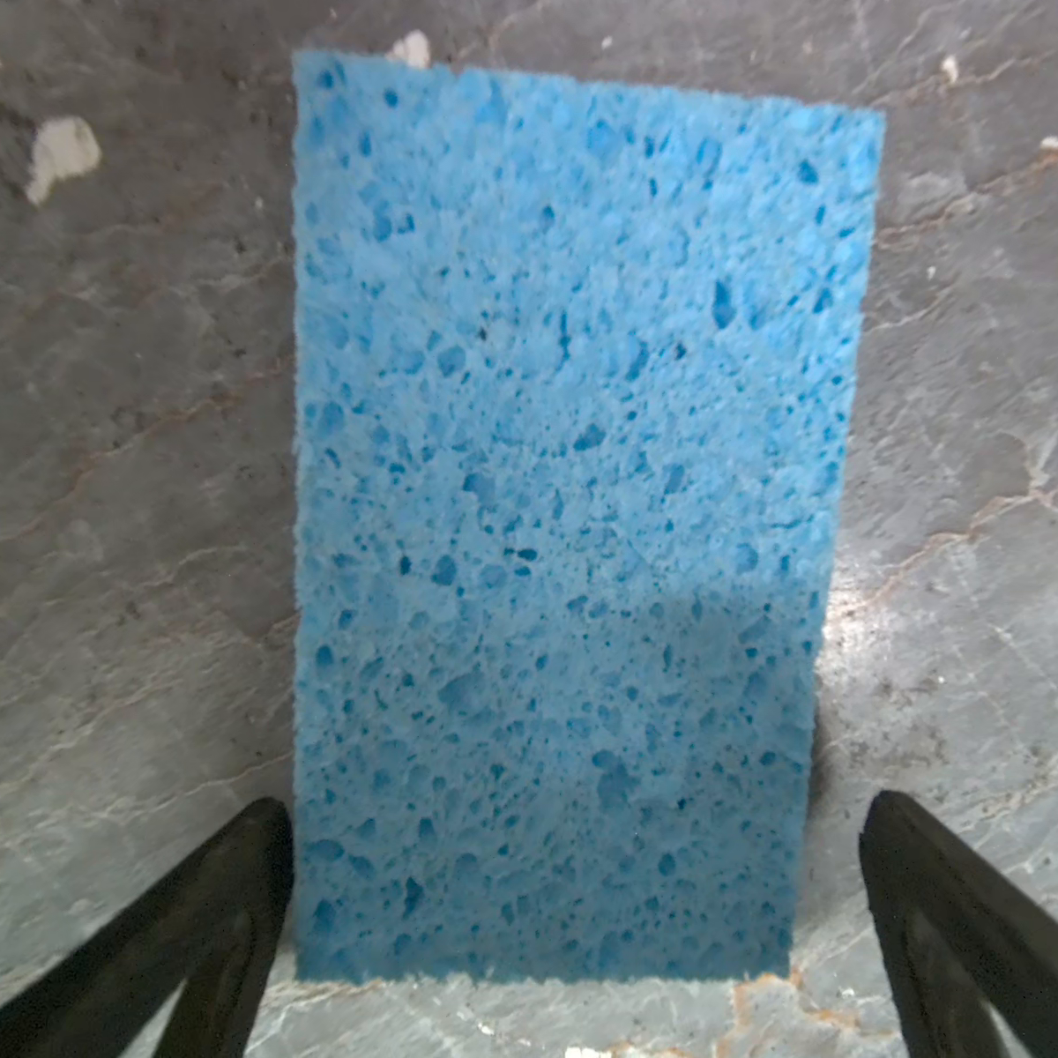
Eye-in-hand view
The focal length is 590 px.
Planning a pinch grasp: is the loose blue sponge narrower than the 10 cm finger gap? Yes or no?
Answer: Yes.
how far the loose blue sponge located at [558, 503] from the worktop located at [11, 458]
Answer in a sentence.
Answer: The distance from the loose blue sponge to the worktop is 8.5 cm.
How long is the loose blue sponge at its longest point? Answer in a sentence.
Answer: At its longest, the loose blue sponge measures roughly 11.8 cm.
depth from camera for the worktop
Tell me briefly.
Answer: The worktop appears at a camera distance of 9.1 cm.
